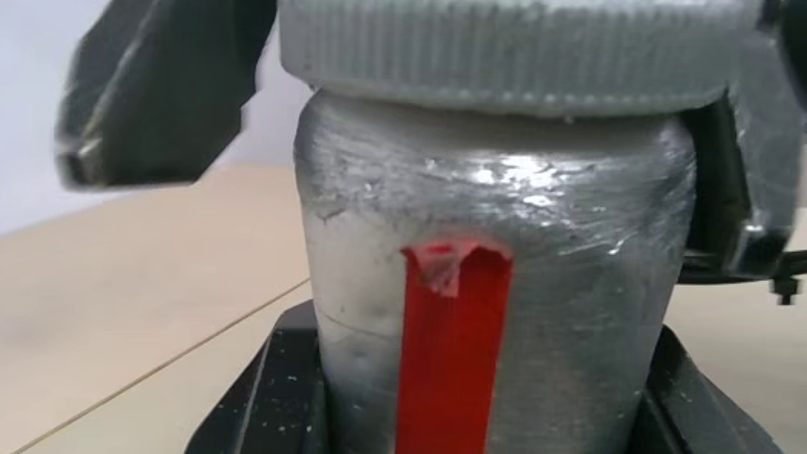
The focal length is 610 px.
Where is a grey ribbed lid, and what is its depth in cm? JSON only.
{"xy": [500, 39], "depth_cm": 5.1}
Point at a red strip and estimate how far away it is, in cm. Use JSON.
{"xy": [448, 413], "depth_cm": 6.1}
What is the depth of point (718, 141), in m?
0.064
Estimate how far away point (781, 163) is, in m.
0.061
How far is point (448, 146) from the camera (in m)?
0.056
